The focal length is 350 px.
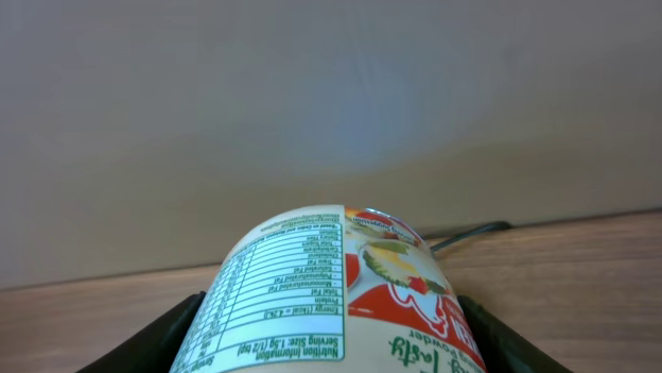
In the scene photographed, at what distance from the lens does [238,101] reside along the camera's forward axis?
22.2 cm

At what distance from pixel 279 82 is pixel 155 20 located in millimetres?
72

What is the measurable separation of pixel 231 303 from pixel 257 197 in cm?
24.6

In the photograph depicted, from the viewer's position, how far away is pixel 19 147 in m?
0.264

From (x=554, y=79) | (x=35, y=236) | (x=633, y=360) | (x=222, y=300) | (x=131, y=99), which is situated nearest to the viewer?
(x=222, y=300)

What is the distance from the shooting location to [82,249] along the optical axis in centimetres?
41.3

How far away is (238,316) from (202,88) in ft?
0.601

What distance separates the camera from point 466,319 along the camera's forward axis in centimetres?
8.2

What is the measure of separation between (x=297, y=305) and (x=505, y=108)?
0.683ft

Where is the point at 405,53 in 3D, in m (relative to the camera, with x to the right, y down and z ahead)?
(0.041, -0.073, 0.190)

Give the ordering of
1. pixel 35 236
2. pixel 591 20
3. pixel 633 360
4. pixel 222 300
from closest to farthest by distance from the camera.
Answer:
pixel 222 300 < pixel 591 20 < pixel 633 360 < pixel 35 236

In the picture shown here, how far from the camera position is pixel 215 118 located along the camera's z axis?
9.24 inches

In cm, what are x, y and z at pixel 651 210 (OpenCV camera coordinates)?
(28.8, 2.2, 30.7)

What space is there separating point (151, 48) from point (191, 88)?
0.031 m

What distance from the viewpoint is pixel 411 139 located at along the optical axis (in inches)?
9.66

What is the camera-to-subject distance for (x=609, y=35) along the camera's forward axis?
7.00 inches

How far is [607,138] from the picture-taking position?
238 millimetres

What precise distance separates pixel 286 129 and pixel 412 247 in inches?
6.77

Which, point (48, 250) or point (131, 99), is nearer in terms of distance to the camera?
point (131, 99)

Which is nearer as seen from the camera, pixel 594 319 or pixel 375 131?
pixel 375 131

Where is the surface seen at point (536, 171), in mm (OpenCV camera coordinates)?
(162, -12, 270)

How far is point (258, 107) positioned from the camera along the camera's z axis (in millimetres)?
226
